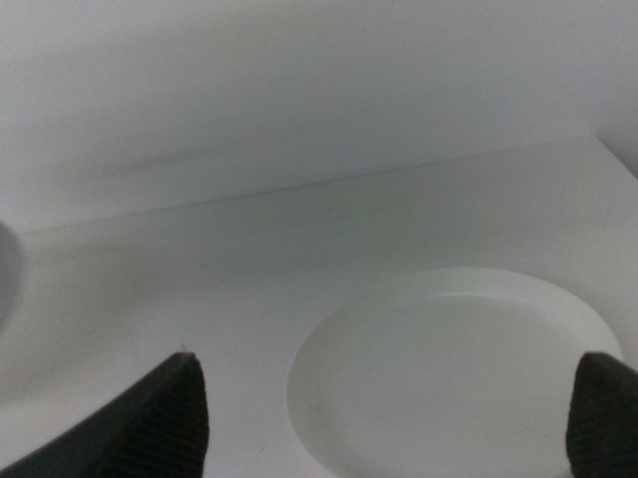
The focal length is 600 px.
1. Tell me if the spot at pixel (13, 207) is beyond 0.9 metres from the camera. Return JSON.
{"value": false}
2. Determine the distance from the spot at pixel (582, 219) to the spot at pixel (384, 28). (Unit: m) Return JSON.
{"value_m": 0.252}
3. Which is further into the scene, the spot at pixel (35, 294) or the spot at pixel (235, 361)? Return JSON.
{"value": "spot at pixel (35, 294)"}
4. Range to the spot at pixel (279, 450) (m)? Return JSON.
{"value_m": 0.327}
